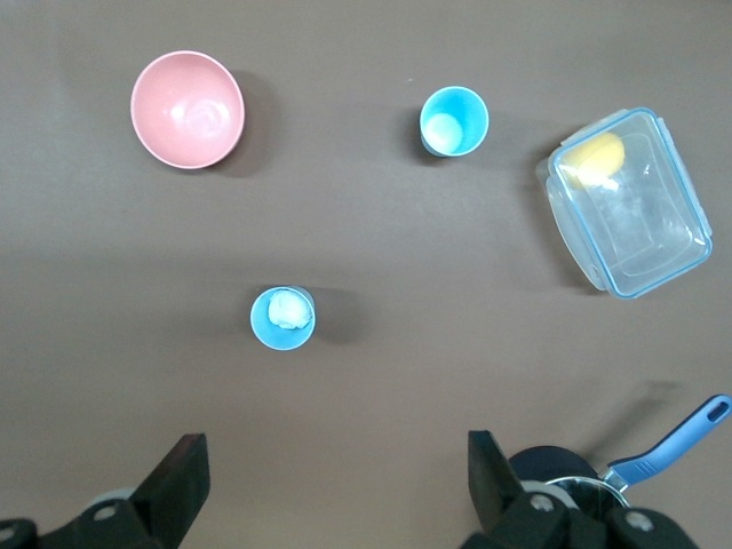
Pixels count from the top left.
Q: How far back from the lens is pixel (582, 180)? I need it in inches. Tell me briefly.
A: 20.5 inches, roughly.
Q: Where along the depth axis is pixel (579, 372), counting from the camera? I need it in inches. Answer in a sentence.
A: I'd estimate 24.2 inches.
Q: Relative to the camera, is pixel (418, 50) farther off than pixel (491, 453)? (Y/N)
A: Y.
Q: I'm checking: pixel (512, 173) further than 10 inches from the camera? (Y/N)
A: Y.
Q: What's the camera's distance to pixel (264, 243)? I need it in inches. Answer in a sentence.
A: I'd estimate 23.4 inches.
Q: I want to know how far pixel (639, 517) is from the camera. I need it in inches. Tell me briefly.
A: Around 3.7 inches.
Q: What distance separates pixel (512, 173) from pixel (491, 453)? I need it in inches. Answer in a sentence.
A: It comes to 20.1 inches.
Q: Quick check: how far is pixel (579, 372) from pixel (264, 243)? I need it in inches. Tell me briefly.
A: Roughly 18.5 inches.
